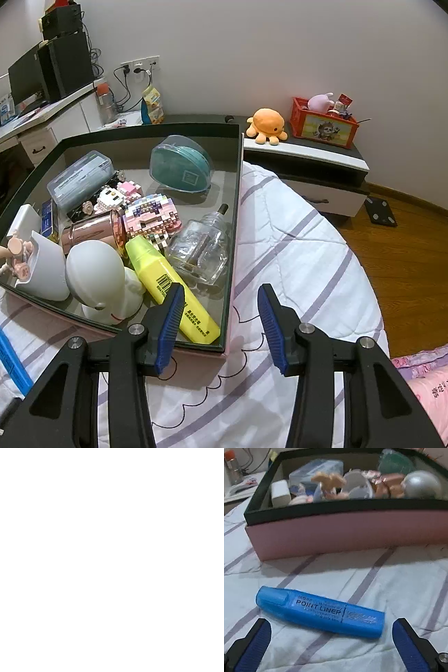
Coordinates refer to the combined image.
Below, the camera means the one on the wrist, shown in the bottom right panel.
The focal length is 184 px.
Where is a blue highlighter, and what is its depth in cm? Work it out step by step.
Pixel: (320, 611)
Opposite edges: (315, 629), (323, 597)
Span in pixels = √((323 - 315)² + (629 - 597)²) = 33 px
True span ≈ 2.5 cm
Distance from the camera = focal length · true span / span in pixels = 184 · 2.5 / 33 = 13.9 cm
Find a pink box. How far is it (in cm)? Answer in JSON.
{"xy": [364, 531], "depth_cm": 17.2}
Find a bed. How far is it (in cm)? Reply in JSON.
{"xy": [438, 590], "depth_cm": 14.7}
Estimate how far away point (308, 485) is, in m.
0.251
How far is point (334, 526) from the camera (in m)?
0.164
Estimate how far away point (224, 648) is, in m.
0.121
